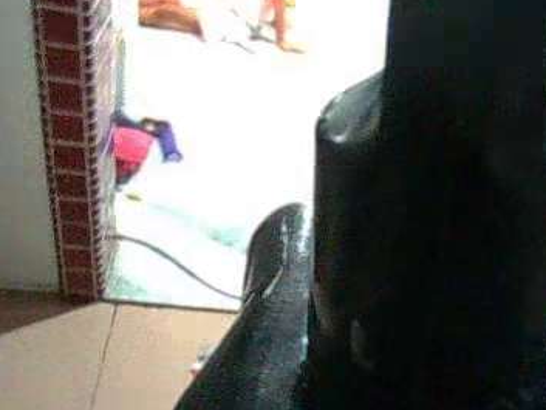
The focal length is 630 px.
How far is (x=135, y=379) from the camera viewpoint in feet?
3.33

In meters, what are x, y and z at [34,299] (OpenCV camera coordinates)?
(-0.393, 0.159, 1.109)

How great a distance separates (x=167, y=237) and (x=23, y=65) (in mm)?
488

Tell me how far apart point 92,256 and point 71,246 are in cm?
3.4

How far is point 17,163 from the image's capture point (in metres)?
0.98

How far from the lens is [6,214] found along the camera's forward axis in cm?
103.4

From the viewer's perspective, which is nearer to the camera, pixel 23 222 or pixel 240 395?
pixel 240 395

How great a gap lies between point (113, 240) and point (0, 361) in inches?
11.30

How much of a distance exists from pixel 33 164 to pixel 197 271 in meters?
0.37

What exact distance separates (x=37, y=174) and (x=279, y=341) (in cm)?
98.5

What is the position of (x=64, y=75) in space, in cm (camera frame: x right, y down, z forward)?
(-27.2, -17.0, 88.9)

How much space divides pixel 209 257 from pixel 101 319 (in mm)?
249

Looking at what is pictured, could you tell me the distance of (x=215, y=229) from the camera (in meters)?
1.33

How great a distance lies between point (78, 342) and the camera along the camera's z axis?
105.4 cm

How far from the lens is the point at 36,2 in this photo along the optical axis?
0.83 metres

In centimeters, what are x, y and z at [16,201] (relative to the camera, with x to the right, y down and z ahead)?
(-38.5, -0.3, 101.9)

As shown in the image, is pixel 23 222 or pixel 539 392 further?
pixel 23 222

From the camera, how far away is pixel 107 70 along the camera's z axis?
98.0cm

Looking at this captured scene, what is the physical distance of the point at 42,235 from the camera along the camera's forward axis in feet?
3.48

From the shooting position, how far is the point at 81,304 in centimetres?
111.7
